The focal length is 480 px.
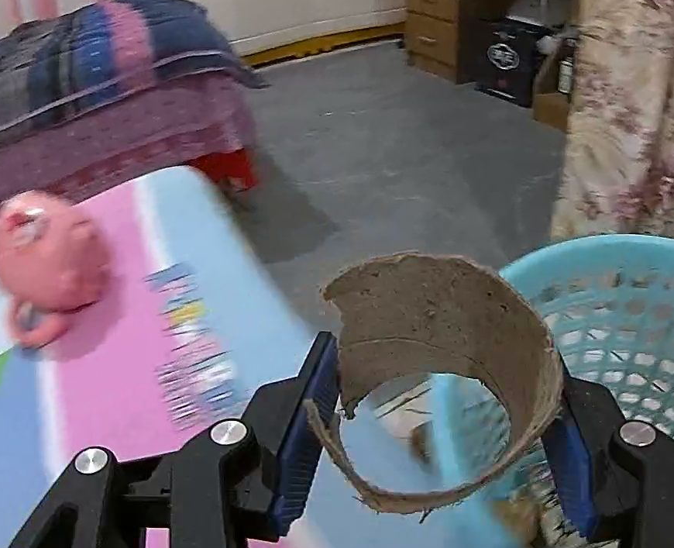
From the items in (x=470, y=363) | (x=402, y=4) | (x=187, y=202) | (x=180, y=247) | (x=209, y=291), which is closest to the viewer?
(x=470, y=363)

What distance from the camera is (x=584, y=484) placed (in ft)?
0.21

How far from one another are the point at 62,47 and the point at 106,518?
46.47 inches

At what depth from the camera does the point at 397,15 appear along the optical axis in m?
2.44

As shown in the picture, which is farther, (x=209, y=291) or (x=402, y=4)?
(x=402, y=4)

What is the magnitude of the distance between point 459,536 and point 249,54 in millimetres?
2464

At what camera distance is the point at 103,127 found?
35.68 inches

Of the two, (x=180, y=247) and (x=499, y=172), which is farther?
(x=499, y=172)

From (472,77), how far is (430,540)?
197.4 cm

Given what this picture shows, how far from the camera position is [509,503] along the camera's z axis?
13.53 inches

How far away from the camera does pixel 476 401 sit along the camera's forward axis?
0.23 meters

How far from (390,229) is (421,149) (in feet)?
1.41

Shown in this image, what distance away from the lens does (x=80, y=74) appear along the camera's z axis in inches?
33.44

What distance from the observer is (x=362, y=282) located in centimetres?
11.2

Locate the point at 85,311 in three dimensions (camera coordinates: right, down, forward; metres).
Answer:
(-0.178, 0.029, 0.304)

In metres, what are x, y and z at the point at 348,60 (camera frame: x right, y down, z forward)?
(0.028, -1.060, 2.242)

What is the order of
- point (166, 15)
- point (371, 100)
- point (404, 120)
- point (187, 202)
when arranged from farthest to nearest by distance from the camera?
point (371, 100) → point (404, 120) → point (166, 15) → point (187, 202)

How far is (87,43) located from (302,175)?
2.421ft

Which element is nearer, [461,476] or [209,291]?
[461,476]

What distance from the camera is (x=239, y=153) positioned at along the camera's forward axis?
3.529ft

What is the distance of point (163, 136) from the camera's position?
976mm

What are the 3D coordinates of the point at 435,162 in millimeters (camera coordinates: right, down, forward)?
(289, -333, 1384)

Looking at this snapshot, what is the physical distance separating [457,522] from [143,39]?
104.7 cm
